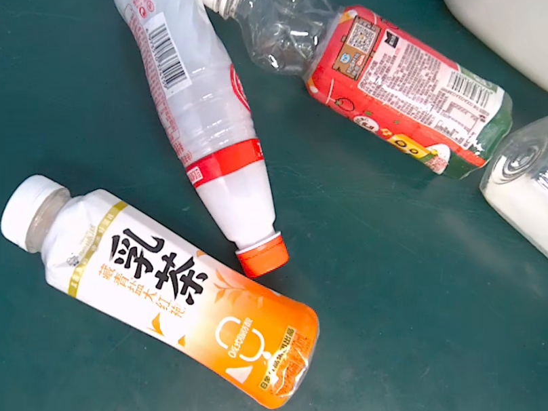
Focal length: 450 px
Operator: Turned upside down by a half turn, would the image show the white-capped orange bottle at (119, 262) in its right half?
Robot: yes
Operator: Scanning upward from the bottom edge of the image, which of the white-capped orange bottle at (119, 262) or the red-capped white bottle at (197, 90) do you hit first?
Robot: the white-capped orange bottle
